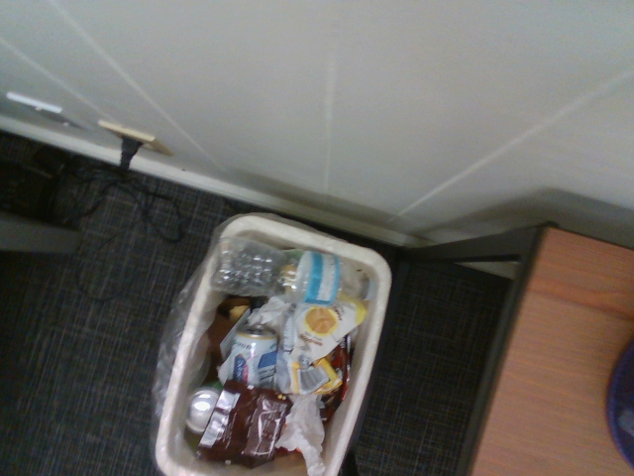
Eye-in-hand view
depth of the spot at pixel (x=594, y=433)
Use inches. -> 14.1 in
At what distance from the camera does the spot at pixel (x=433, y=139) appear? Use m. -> 0.350 m
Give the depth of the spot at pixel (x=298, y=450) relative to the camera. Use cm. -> 77.3 cm
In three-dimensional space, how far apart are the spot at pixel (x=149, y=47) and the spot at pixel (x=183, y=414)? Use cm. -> 51.5 cm
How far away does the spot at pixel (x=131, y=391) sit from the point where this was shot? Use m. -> 1.083 m
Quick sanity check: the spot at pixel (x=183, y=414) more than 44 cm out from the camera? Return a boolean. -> true
